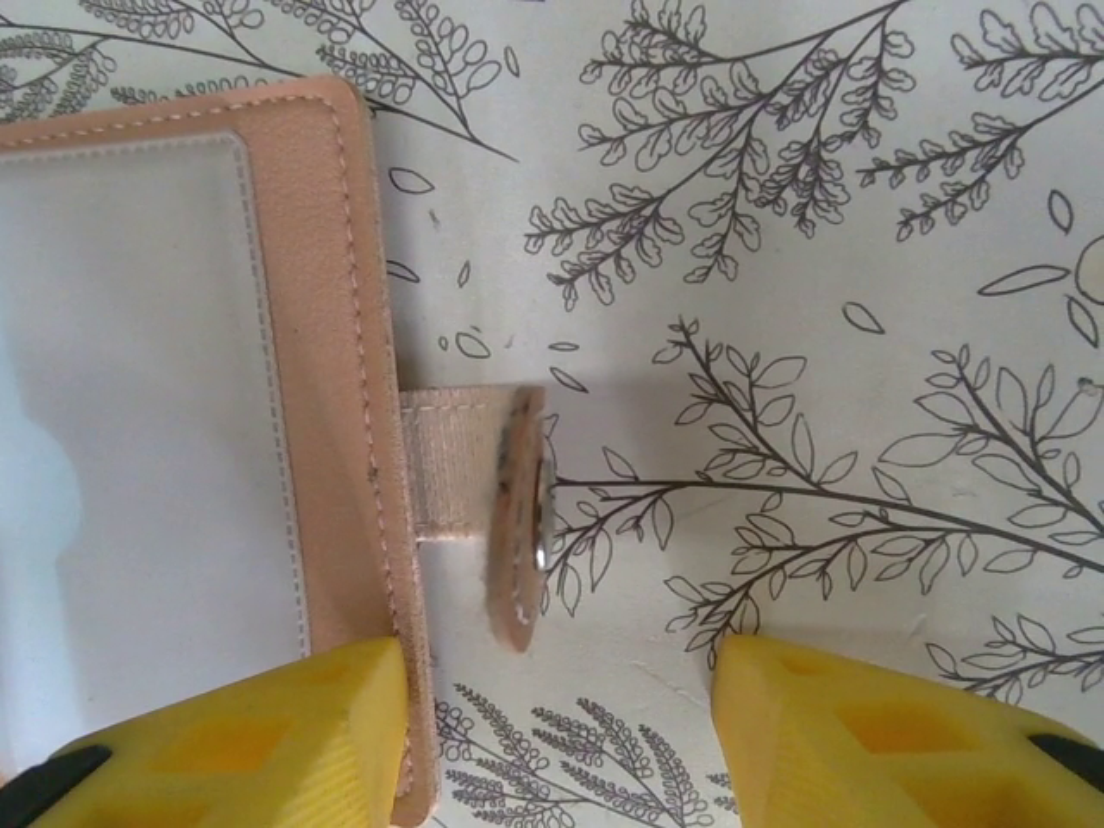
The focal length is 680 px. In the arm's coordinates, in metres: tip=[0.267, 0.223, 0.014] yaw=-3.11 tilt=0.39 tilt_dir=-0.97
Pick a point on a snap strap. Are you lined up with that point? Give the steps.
Snap strap: pixel (492, 501)
Going straight down, the gripper lands at: (570, 658)
Gap right in the picture ≈ -0.010 m
Gap up in the picture ≈ 0.023 m
Picture right, in the arm's axes = (cos(yaw), sin(yaw)) = (cos(-3.11), sin(-3.11)) = (-1.000, -0.032)
Picture up, in the arm's axes = (-sin(yaw), cos(yaw)) = (0.032, -1.000)
Move = gap right × picture right + gap up × picture up = -0.010 × (-1.000, -0.032) + 0.023 × (0.032, -1.000) = (0.011, -0.023) m
New position = tip + move = (0.267, 0.223) + (0.011, -0.023) = (0.278, 0.200) m
Length of the move = √(0.011² + (-0.023)²) = 0.025 m
Lined up (within 0.02 m)? 0.025 ≥ 0.02, so no
